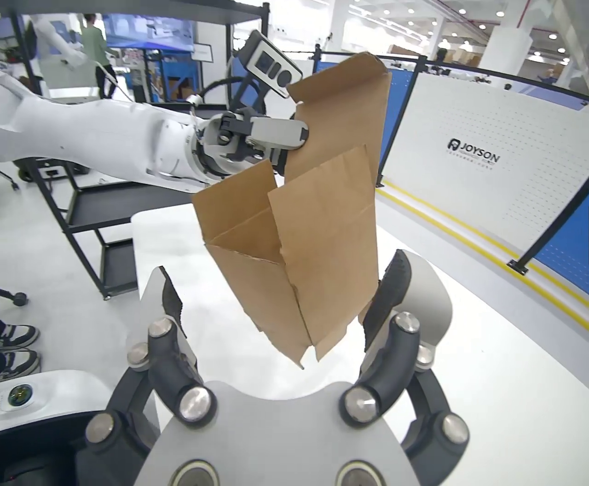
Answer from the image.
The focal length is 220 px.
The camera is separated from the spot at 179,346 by 7.8 cm.
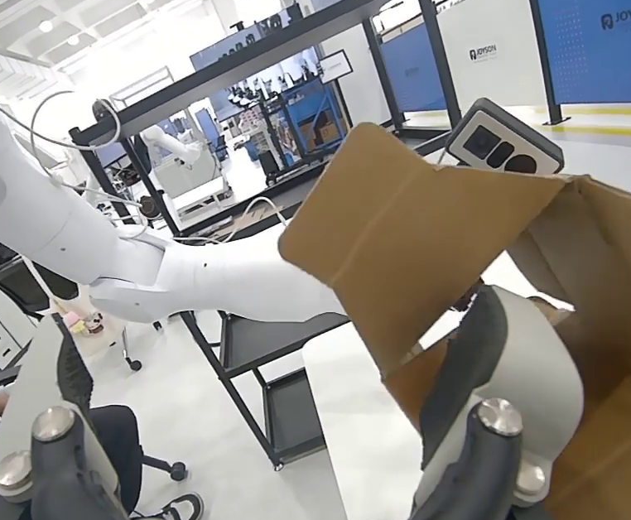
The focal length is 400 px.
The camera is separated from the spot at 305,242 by 10.4 cm.
